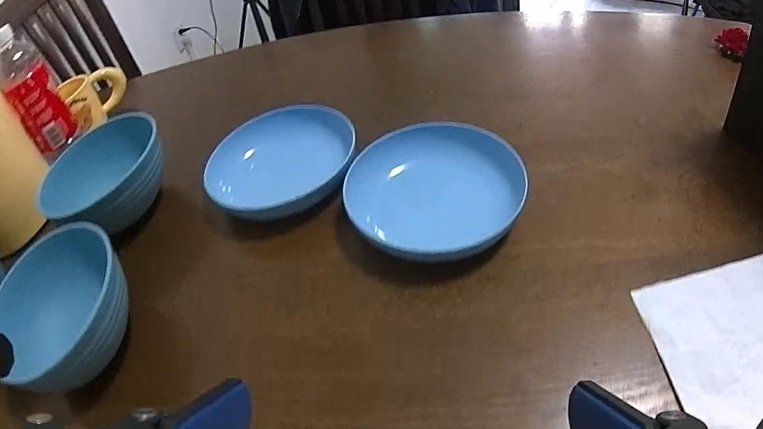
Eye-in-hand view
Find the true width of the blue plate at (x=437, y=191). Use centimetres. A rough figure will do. 14 cm
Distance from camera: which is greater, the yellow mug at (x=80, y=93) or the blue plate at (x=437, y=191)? the yellow mug
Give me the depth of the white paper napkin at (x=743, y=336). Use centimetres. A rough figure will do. 29 cm
